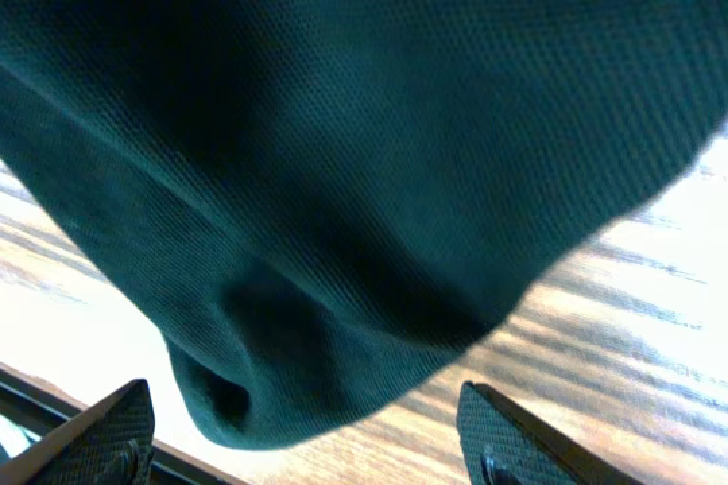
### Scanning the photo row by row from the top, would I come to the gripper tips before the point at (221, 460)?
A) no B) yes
B

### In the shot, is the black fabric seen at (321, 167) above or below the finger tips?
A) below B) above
B

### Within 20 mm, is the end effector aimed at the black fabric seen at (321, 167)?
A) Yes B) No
B

